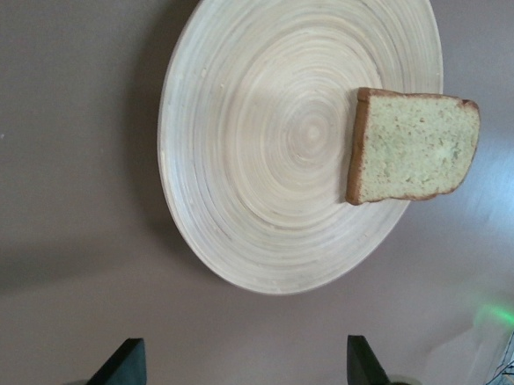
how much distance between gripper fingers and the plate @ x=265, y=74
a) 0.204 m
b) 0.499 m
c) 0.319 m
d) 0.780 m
a
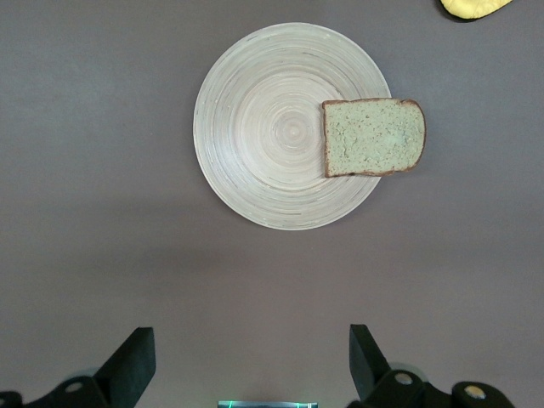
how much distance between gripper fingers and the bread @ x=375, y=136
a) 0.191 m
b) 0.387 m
b
